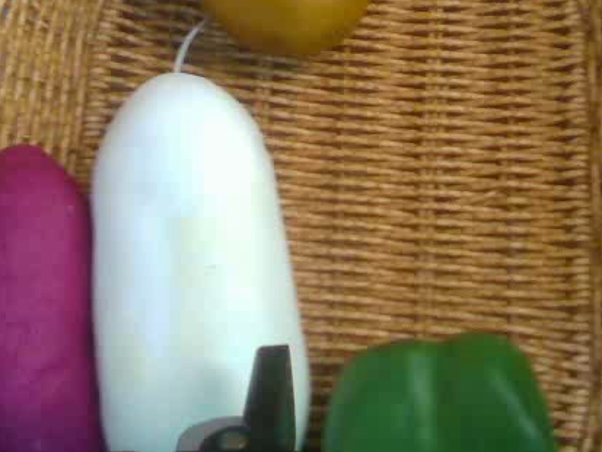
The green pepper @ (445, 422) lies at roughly 0.225 m from the camera.
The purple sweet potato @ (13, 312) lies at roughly 0.240 m from the camera.
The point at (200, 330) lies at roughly 0.241 m from the camera.
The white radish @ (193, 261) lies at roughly 0.246 m from the camera.
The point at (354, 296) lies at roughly 0.282 m from the camera.
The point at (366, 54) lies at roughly 0.302 m from the camera.
